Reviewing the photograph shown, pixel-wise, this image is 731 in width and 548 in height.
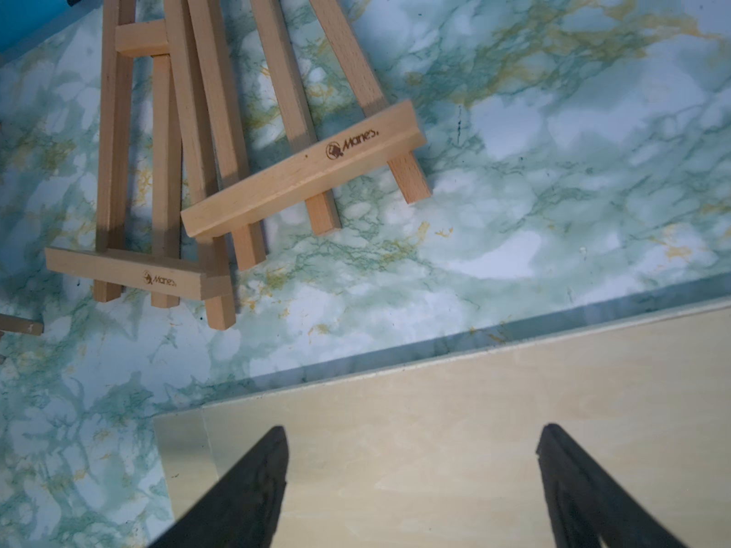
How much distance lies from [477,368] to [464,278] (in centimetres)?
5.9

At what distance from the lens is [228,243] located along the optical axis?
0.296 meters

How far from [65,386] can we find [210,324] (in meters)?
0.238

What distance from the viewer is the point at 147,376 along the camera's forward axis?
34.5 centimetres

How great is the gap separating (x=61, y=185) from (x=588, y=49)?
0.512 meters

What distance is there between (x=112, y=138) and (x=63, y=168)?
107 millimetres

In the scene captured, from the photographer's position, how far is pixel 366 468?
0.245 meters

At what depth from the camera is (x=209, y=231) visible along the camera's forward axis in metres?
0.250

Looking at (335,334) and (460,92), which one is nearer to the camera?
(460,92)

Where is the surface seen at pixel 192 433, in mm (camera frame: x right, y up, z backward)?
(-160, -140, -318)

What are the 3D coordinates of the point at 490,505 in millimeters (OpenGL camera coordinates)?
(89, -152, -209)

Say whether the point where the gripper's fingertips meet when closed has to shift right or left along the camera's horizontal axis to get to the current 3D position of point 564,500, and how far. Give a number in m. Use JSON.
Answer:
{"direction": "right", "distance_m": 0.037}

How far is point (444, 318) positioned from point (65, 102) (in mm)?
451

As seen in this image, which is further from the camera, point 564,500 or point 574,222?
point 574,222

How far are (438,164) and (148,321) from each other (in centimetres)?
31.7

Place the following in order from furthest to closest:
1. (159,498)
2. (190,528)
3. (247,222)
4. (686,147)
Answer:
(159,498) → (247,222) → (686,147) → (190,528)

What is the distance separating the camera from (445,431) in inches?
8.58

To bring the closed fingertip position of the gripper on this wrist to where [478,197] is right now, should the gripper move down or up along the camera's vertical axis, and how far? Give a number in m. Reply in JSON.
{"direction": "up", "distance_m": 0.100}

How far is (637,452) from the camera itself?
0.171 metres

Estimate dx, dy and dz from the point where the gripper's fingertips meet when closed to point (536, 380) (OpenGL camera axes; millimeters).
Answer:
(100, -17, -97)

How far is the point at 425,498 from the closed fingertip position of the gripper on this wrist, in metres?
0.174

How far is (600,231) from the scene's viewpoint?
7.08 inches

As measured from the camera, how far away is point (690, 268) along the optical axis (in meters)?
0.162

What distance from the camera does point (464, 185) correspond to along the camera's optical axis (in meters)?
0.212

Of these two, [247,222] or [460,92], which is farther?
[247,222]

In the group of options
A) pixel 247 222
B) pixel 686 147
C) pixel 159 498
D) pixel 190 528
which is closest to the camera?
pixel 190 528

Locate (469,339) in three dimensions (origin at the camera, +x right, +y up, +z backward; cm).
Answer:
(7.8, -4.5, -21.7)
